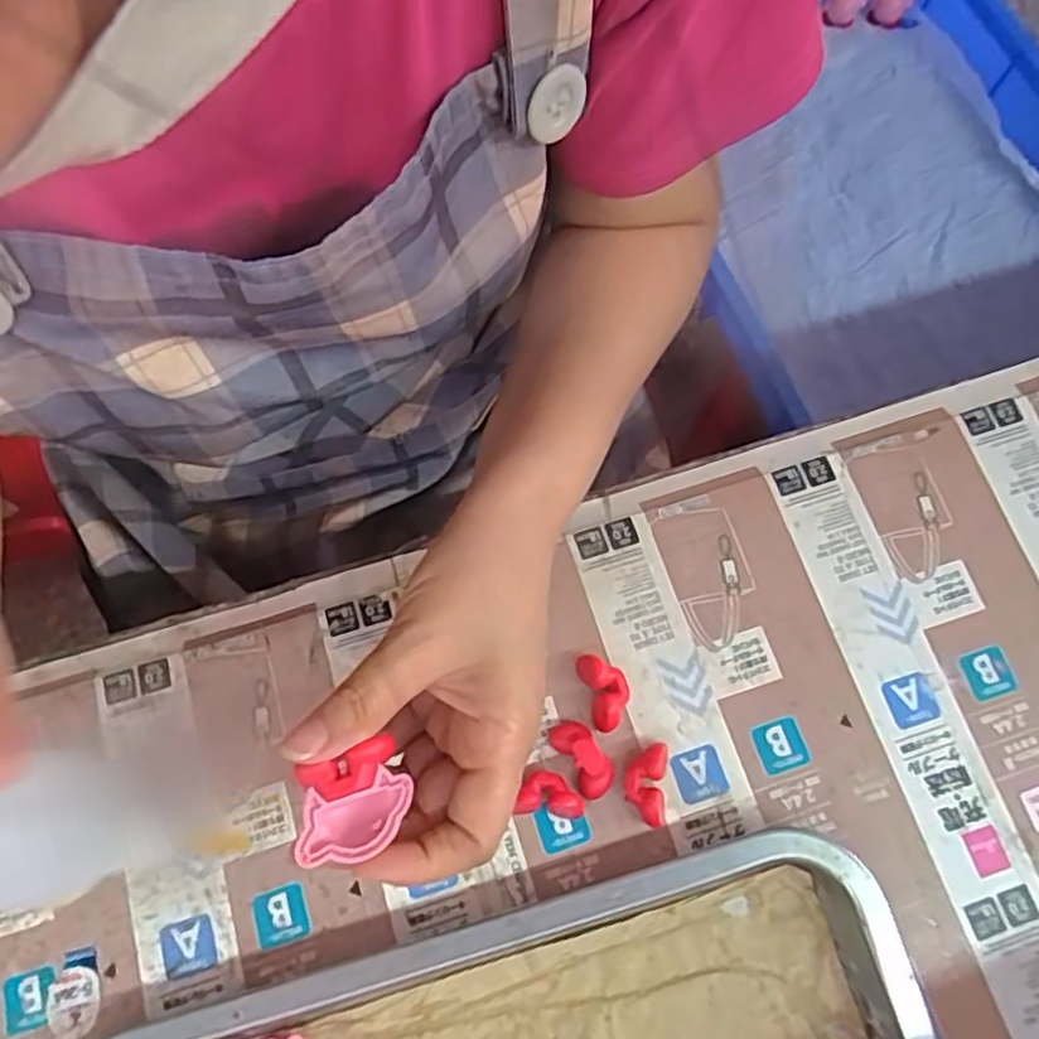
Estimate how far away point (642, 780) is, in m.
0.309
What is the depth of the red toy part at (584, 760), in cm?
31.8
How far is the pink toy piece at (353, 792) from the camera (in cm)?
24.3
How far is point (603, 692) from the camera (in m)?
0.320
